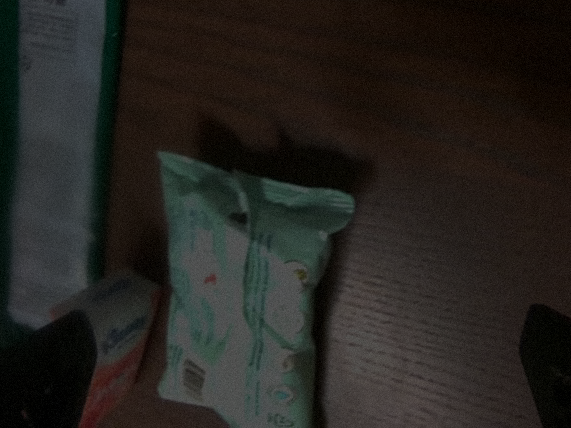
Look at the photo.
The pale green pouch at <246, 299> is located 7.3 cm from the end effector's fingertips.
